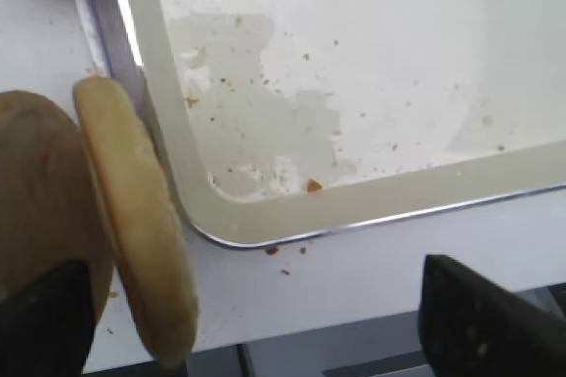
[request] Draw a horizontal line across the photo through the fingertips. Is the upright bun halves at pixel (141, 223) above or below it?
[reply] above
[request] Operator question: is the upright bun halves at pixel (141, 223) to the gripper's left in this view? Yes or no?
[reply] yes
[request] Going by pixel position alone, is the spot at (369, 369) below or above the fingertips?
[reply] below
